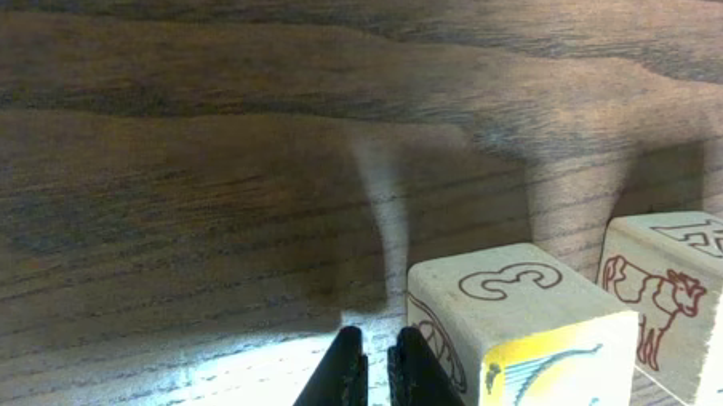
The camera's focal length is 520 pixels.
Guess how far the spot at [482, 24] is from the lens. approximately 9.4 cm
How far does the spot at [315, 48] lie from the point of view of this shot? approximately 8.7 cm
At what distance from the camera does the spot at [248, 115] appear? approximately 8.7 cm
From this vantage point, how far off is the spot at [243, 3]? approximately 8.1 cm
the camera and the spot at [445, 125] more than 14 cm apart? no
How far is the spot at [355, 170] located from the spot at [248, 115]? approximately 2.2 cm
